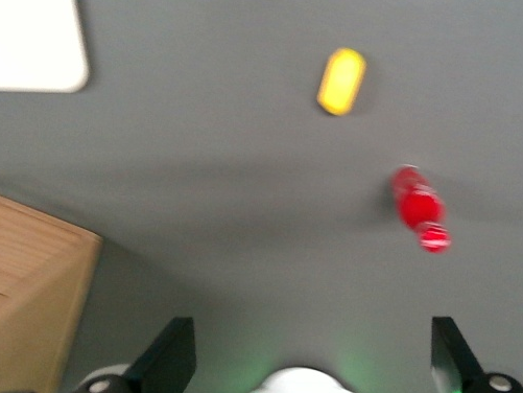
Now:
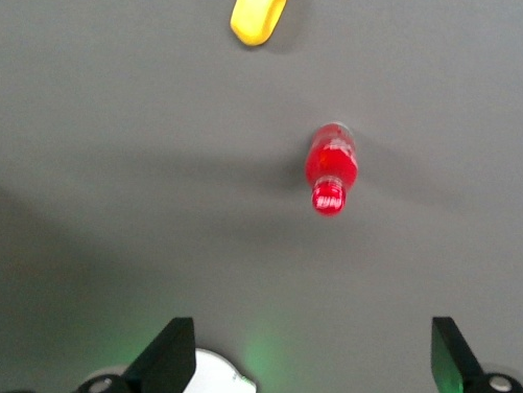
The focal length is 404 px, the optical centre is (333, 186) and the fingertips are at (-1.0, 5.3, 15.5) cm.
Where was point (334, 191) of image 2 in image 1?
[440, 234]
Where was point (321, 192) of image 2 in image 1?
[427, 236]
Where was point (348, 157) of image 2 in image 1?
[434, 199]
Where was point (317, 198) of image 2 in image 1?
[424, 239]
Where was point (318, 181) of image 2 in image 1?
[420, 225]
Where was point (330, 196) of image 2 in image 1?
[437, 239]
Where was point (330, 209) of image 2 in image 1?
[439, 248]
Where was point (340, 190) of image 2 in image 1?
[445, 233]
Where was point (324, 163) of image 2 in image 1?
[418, 208]
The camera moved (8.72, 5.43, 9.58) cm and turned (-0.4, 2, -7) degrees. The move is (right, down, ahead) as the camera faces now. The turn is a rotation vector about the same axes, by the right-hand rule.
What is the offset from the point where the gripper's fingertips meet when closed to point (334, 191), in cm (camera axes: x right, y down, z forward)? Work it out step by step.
Same point in image 1: (440, 234)
Lens distortion: small
Corrected for the turn = (440, 234) rotated by (0.4, -2, 7) degrees = (419, 242)
Parallax in x = 419 - 334 = 85 px
Pixels from centre = 419 - 333 = 86 px
Depth = (focal length · move right - pixels from centre · move ahead) / parallax = (404 · 8.72 - 86 · 9.58) / 85 = (3522.88 - 823.88) / 85 = 2699 / 85 = 31.8 cm
Right of the camera = (x - centre x) · depth / focal length = (334 - 333) · 31.8 / 404 = 0.1 cm
Down from the camera = (y - centre y) · depth / focal length = (191 - 186) · 31.8 / 404 = 0.4 cm
From the fingertips = (right, down, depth) - fingertips = (0.1, 0.4, 31.8) - (-1.0, 5.3, 15.5) = (1.1, -4.9, 16.3) cm
Would closing now pinch that exact spot? no
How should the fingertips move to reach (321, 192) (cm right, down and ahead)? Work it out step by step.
Same point in image 1: (427, 236)
Lens distortion: small
Corrected for the turn = (427, 236) rotated by (0.4, -2, 7) degrees = (406, 243)
Parallax in x = 406 - 321 = 85 px
Pixels from centre = 406 - 333 = 73 px
Depth = (focal length · move right - pixels from centre · move ahead) / parallax = (404 · 8.72 - 73 · 9.58) / 85 = (3522.88 - 699.34) / 85 = 2823.54 / 85 = 33.2 cm
Right of the camera = (x - centre x) · depth / focal length = (321 - 333) · 33.2 / 404 = -1.0 cm
Down from the camera = (y - centre y) · depth / focal length = (192 - 186) · 33.2 / 404 = 0.5 cm
From the fingertips = (right, down, depth) - fingertips = (-1.0, 0.5, 33.2) - (-1.0, 5.3, 15.5) = (0.0, -4.8, 17.7) cm
Would closing now pinch that exact spot? no
